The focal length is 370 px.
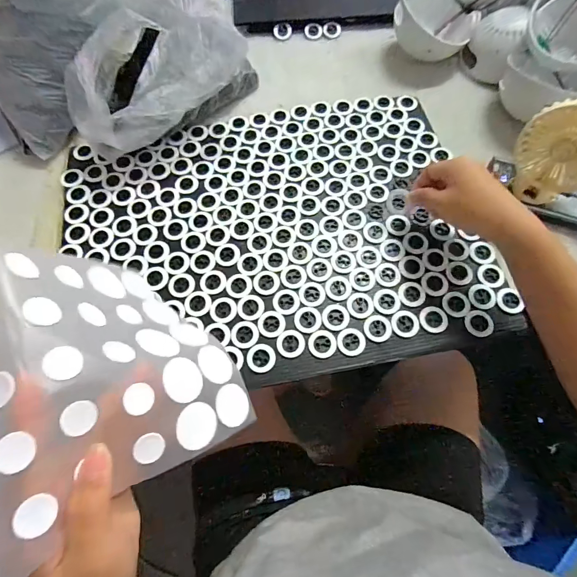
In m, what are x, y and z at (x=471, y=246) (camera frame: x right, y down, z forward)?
(0.208, -0.048, 0.421)

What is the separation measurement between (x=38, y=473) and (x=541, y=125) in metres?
0.485

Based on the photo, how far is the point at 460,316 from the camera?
389mm

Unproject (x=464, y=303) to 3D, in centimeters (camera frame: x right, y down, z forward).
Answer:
(18.8, 1.5, 39.6)

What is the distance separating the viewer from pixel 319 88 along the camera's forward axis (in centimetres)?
54.8

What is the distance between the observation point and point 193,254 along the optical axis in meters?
0.418

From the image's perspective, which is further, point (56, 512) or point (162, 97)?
point (162, 97)

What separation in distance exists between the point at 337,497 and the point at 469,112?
562 mm

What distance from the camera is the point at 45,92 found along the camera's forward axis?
0.463m

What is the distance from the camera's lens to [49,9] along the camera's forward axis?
41.4 cm

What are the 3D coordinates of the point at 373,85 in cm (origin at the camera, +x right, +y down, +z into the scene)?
(12.7, -30.5, 55.0)

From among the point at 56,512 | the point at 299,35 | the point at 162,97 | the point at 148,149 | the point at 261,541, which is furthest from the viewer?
the point at 299,35

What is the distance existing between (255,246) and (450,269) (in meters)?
0.220

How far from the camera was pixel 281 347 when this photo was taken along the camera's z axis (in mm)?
376

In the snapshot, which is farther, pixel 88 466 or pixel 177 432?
pixel 177 432

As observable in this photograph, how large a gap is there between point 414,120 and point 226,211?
0.286 meters

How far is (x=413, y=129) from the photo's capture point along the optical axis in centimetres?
49.3

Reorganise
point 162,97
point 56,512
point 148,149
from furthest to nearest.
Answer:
point 148,149 → point 162,97 → point 56,512

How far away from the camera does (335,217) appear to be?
0.438 m

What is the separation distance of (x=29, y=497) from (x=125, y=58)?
1.600ft

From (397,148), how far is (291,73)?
0.700 ft

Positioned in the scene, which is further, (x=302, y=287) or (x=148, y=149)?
(x=148, y=149)

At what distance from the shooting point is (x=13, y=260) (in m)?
0.201
